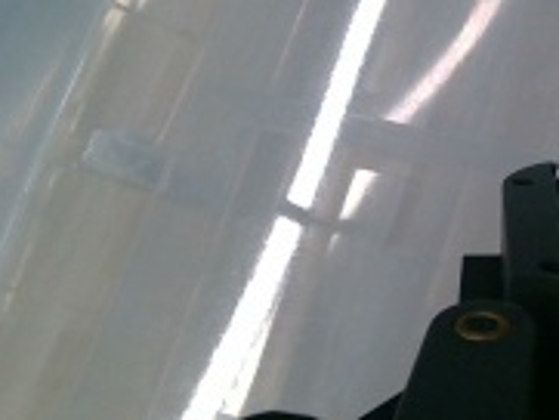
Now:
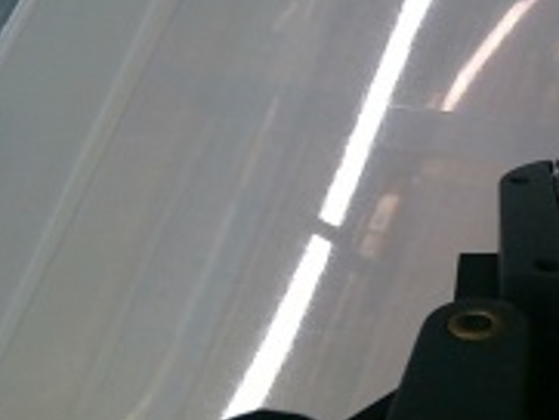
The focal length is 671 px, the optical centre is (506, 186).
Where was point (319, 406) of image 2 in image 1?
out of view
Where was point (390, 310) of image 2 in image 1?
hidden
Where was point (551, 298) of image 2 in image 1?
on the gripper
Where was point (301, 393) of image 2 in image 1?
hidden
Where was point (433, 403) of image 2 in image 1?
on the gripper
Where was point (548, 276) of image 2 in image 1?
on the gripper
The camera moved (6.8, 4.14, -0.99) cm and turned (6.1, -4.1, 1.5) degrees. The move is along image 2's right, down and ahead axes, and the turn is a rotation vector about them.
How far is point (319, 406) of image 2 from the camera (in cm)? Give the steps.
In image 1: out of view, so can't triangulate
Depth by eye ≈ 28.3 cm
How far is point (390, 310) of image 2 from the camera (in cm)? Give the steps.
In image 1: hidden, so can't triangulate
Depth by eye ≈ 28.8 cm
